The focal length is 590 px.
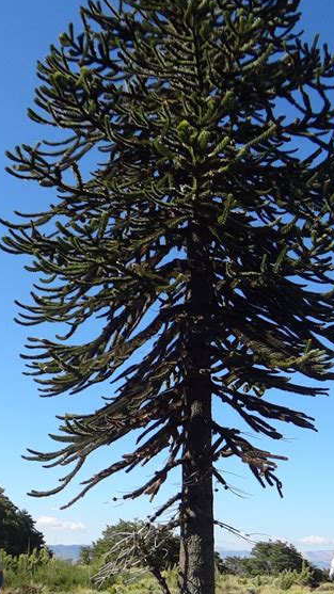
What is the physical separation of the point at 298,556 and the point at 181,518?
2529 centimetres

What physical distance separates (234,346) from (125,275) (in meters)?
1.94

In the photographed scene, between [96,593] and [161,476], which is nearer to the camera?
[161,476]

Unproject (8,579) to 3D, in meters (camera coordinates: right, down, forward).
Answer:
(-4.11, 7.31, 14.53)

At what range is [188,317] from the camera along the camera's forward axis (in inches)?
364

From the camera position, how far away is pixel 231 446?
356 inches

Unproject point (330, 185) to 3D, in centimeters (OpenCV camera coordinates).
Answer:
(255, -174, 947)

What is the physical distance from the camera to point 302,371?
8.15 m

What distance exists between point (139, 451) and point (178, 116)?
5.26m

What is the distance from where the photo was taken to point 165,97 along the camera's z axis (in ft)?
33.2

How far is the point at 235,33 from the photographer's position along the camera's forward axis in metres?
8.54

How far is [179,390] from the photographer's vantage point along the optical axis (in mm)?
9387

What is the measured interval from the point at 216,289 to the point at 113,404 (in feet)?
8.03

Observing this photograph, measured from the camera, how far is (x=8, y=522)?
3474 centimetres

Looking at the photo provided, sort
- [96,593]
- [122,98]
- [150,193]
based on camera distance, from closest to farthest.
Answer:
[150,193] → [122,98] → [96,593]

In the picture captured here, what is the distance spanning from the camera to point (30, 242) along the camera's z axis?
9145mm

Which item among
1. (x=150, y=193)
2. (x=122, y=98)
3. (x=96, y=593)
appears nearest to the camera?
(x=150, y=193)

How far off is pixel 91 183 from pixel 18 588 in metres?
10.4

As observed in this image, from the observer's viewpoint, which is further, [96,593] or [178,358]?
[96,593]

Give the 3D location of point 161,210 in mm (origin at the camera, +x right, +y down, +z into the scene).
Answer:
(-90, -1352, 9345)

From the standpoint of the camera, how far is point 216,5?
9978 mm

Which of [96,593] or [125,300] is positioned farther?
[96,593]

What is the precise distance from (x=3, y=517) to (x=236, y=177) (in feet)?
105
